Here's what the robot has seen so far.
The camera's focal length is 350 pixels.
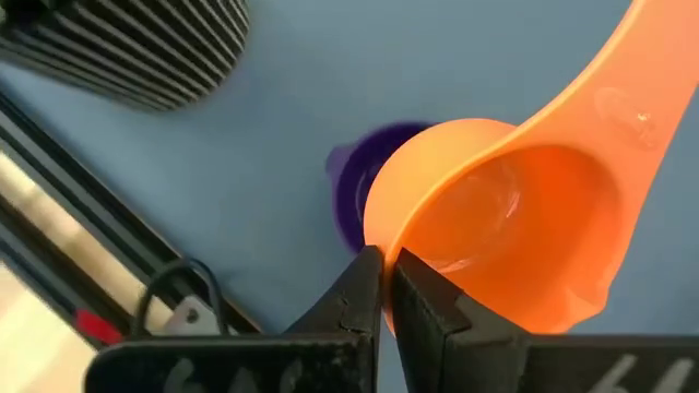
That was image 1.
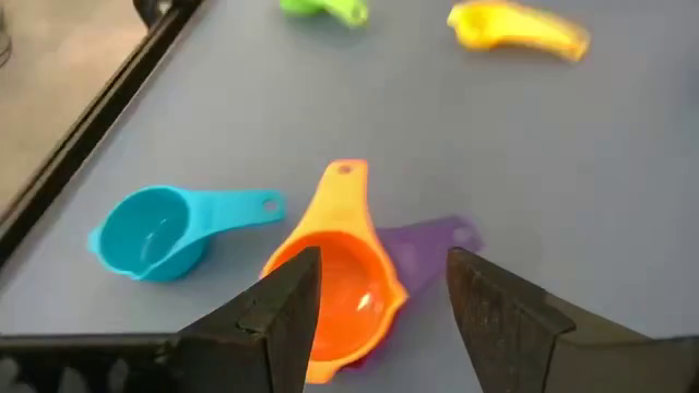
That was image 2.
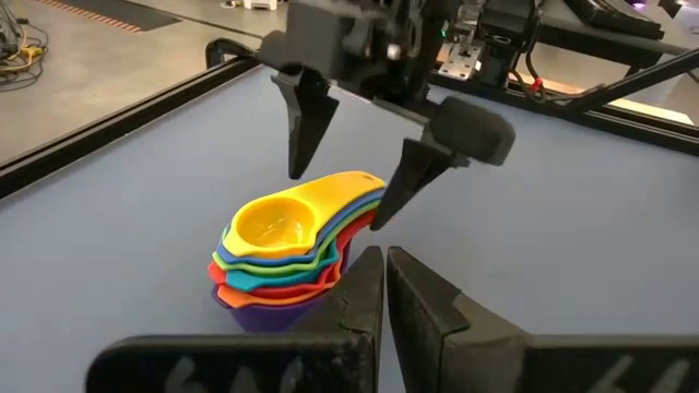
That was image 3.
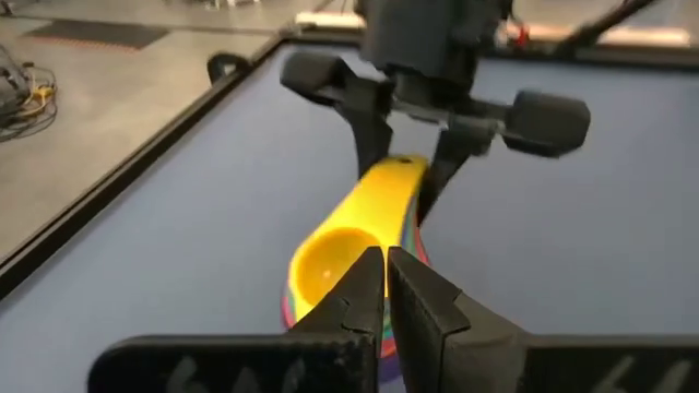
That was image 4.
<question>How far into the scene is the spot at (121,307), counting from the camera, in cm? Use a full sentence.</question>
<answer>Measured from the camera, the spot at (121,307) is 31.0 centimeters away.</answer>
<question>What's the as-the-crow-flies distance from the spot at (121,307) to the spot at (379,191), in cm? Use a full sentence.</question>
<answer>The distance of the spot at (121,307) from the spot at (379,191) is about 26.7 centimeters.</answer>
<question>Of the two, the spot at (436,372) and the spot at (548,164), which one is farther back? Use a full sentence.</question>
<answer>Of the spot at (436,372) and the spot at (548,164), the more remote from the camera is the spot at (548,164).</answer>
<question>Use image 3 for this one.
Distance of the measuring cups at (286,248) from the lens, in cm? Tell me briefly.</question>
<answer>The depth of the measuring cups at (286,248) is 19.9 centimeters.</answer>
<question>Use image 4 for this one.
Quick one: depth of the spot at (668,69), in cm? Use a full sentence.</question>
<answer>The image puts the spot at (668,69) at a depth of 53.7 centimeters.</answer>
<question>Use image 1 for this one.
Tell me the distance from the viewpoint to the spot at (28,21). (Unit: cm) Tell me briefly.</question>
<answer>The scene depth at the spot at (28,21) is 12.6 centimeters.</answer>
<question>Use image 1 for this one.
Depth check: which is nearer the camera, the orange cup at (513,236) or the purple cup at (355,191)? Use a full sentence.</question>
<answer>The orange cup at (513,236) and the purple cup at (355,191) differ in depth, and the closer of them is the orange cup.</answer>
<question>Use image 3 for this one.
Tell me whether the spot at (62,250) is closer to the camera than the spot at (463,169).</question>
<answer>yes</answer>
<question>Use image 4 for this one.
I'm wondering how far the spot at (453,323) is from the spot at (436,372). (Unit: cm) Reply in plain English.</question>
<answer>Straight-line distance, the spot at (436,372) to the spot at (453,323): 0.9 centimeters.</answer>
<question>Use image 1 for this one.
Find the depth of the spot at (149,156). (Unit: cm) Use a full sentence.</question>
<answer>The spot at (149,156) has a depth from the camera of 23.7 centimeters.</answer>
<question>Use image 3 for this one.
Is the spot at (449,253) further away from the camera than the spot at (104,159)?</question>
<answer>no</answer>
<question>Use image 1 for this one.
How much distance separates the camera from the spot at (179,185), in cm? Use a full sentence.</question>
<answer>Along the camera's viewing axis, the spot at (179,185) is 23.6 centimeters out.</answer>
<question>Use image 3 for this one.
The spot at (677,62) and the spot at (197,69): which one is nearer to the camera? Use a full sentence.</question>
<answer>Checking the spot at (677,62) against the spot at (197,69), the one with less depth is the spot at (677,62).</answer>
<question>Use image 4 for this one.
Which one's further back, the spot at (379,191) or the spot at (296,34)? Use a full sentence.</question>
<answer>Out of the spot at (379,191) and the spot at (296,34), the one further from the camera is the spot at (296,34).</answer>
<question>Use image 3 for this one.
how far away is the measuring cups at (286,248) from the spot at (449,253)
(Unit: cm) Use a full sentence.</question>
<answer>Going straight from the spot at (449,253) to the measuring cups at (286,248) covers 17.5 centimeters.</answer>
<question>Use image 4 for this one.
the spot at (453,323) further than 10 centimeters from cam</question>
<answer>no</answer>
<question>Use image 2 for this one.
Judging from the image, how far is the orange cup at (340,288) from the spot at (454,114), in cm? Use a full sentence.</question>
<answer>The spot at (454,114) lies at a distance from the orange cup at (340,288) of about 19.3 centimeters.</answer>
